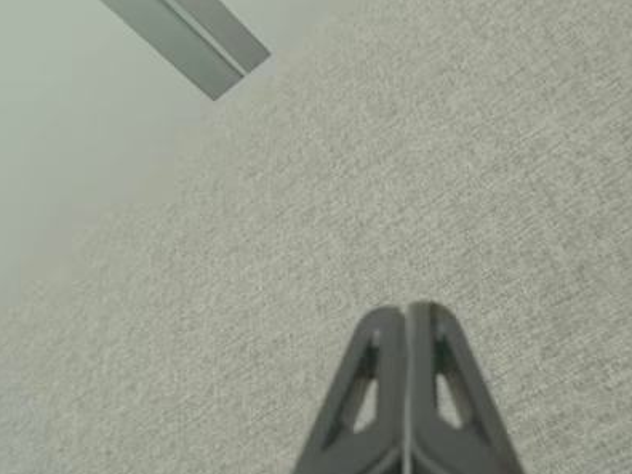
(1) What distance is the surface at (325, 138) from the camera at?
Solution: The photo places the surface at (325, 138) at a depth of 31.9 cm.
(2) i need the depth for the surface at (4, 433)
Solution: The surface at (4, 433) sits 35.8 cm from the camera.
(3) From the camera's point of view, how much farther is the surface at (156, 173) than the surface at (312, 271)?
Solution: The extra depth of the surface at (156, 173) over the surface at (312, 271) is 17.1 cm.
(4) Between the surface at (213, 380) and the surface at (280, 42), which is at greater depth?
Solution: Of the surface at (213, 380) and the surface at (280, 42), the more remote from the camera is the surface at (280, 42).
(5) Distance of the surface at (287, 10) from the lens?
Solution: Along the camera's viewing axis, the surface at (287, 10) is 73.9 cm out.
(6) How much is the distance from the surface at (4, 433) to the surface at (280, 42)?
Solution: The surface at (4, 433) and the surface at (280, 42) are 49.4 cm apart.
